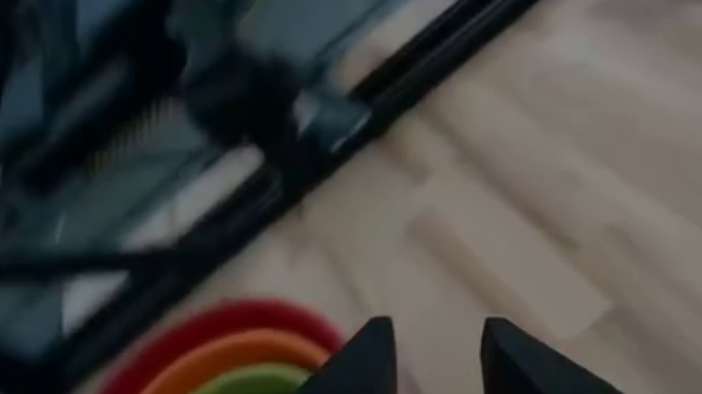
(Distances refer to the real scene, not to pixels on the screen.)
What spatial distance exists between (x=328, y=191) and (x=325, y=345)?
27.3 cm

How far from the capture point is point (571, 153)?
426 millimetres

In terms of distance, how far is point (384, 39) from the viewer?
2.144 feet

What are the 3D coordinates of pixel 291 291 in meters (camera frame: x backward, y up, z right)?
(-0.501, -0.086, -0.053)

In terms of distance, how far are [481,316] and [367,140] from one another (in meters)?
0.255

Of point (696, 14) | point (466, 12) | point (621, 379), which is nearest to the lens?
point (621, 379)

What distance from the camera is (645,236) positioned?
349mm

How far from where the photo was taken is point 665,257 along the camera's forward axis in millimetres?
333

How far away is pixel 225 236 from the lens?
584mm

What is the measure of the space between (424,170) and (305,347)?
0.236 m

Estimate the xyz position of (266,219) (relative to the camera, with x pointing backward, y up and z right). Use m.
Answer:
(-0.583, -0.025, -0.088)

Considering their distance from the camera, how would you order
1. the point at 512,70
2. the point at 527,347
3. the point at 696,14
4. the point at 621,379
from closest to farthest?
the point at 527,347 → the point at 621,379 → the point at 696,14 → the point at 512,70

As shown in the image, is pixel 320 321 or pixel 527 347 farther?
pixel 320 321

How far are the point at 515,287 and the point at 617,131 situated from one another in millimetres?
149

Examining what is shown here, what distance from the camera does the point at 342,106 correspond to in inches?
22.77

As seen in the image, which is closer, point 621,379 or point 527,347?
point 527,347

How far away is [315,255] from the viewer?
0.513 m

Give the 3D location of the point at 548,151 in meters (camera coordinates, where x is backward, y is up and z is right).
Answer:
(-0.439, 0.036, 0.159)

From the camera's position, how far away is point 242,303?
358 mm

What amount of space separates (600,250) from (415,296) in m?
0.140

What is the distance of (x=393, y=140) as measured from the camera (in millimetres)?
558

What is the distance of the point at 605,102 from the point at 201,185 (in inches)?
18.00

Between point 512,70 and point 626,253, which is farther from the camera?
point 512,70
